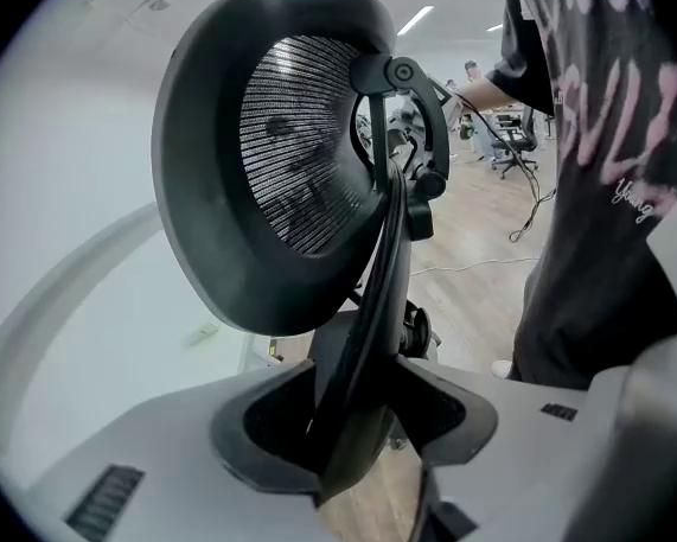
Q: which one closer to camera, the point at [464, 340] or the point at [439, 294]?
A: The point at [464, 340].
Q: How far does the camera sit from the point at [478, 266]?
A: Roughly 1114 mm.
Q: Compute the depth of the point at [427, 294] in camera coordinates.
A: Roughly 1220 mm.
